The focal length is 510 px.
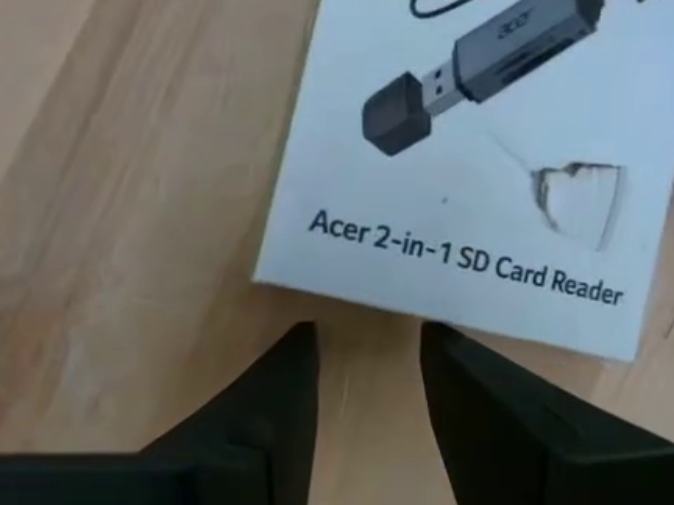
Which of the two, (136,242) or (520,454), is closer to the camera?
(520,454)

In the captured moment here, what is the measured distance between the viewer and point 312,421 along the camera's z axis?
90 mm

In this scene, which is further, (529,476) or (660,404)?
(660,404)

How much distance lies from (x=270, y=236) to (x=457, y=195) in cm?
3.6

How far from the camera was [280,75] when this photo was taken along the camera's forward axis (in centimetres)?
9.6

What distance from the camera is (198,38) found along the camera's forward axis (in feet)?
0.30

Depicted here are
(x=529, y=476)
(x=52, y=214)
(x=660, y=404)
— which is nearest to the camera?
(x=529, y=476)

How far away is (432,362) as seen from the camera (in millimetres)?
96

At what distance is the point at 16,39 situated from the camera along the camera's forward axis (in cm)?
8.6

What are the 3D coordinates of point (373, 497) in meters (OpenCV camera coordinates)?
(0.007, 0.051, 0.105)

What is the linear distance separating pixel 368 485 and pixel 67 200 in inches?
3.21

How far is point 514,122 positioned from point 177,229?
6.8cm

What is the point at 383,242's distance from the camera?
0.10 metres

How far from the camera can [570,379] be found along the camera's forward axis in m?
0.11

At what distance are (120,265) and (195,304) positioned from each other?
1.5 centimetres

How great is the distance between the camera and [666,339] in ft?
0.39

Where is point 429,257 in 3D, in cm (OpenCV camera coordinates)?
(1.7, 0.1, 9.7)

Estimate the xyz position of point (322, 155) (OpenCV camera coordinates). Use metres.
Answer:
(-0.003, -0.018, 0.094)

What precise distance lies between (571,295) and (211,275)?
71 mm

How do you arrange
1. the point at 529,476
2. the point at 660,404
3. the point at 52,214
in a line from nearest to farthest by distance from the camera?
the point at 529,476 → the point at 52,214 → the point at 660,404

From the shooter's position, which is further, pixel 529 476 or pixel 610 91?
pixel 610 91

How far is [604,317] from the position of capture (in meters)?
0.10
